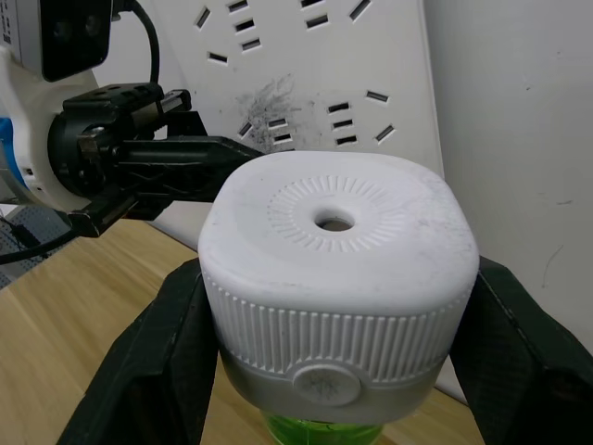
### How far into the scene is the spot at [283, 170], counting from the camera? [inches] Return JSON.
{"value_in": 3.7}

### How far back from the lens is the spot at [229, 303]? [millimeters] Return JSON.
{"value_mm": 66}

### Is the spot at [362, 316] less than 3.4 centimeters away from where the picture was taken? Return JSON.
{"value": false}

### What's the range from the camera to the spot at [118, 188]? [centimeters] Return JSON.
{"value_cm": 16.3}

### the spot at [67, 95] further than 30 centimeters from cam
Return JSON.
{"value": false}

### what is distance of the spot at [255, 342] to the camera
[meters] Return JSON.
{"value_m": 0.068}

